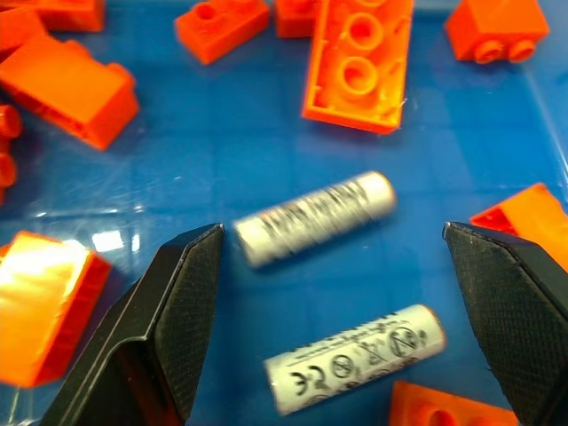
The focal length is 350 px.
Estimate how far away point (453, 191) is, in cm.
12.3
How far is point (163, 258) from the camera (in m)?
0.073
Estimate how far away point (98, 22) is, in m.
0.121
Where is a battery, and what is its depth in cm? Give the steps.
Pixel: (312, 373)
Opposite edges: (346, 331), (365, 381)
Span in the image = √((365 - 346)² + (381 - 331)²) = 53 px
Physical span ≈ 1.4 cm
Distance = focal length · physical span / span in the image = 350 · 1.4 / 53 = 9.2 cm
